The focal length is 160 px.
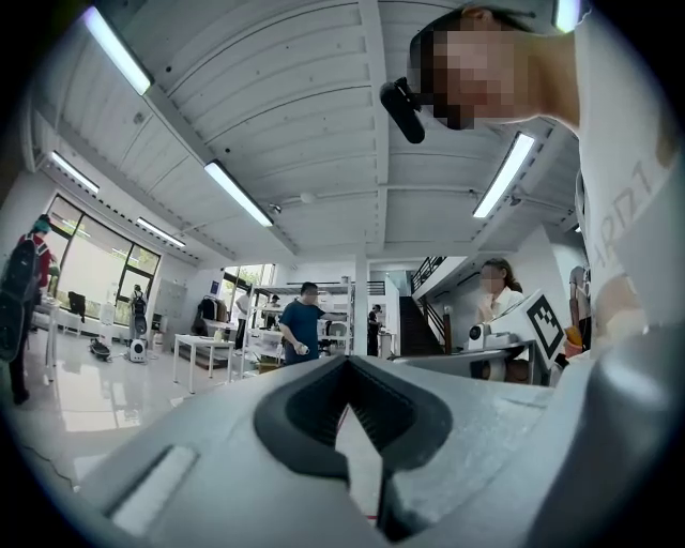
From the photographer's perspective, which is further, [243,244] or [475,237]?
[243,244]

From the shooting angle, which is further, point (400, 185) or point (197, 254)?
point (197, 254)

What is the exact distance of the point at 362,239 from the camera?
10.420ft

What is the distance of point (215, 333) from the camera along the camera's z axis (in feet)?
6.804

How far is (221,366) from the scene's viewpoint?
109.65 inches

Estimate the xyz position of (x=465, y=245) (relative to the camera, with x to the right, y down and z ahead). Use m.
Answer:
(2.502, -0.674, 2.927)

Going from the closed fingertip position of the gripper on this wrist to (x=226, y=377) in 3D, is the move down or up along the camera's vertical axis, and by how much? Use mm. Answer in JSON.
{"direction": "down", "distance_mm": 1833}

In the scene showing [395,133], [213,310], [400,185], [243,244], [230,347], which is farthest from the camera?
[213,310]

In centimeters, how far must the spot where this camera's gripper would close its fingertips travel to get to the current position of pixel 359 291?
291.9

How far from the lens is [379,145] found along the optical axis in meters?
1.251

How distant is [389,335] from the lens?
13.800 ft

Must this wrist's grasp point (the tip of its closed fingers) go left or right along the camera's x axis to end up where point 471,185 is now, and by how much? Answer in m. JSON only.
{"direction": "right", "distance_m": 1.654}

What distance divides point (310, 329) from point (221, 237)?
118.92 inches

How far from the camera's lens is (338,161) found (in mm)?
1593

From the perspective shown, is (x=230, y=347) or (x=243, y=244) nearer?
(x=230, y=347)

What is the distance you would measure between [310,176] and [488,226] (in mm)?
3057

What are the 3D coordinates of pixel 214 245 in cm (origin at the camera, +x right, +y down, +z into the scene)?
(-317.0, -77.3, 324.1)

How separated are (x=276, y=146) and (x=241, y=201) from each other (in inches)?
31.03

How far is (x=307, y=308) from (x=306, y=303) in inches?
4.20

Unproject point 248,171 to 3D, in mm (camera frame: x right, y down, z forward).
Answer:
(-1232, -1345, 1656)

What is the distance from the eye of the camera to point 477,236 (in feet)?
8.709

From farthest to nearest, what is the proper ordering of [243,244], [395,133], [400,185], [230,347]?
[243,244], [230,347], [400,185], [395,133]

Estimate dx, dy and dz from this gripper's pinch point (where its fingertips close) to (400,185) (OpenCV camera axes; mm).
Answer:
(618, -1106, 1543)

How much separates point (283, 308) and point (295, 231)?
1.468m

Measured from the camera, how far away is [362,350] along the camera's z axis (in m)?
2.654

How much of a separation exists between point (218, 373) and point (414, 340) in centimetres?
527.0

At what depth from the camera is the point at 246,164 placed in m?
1.547
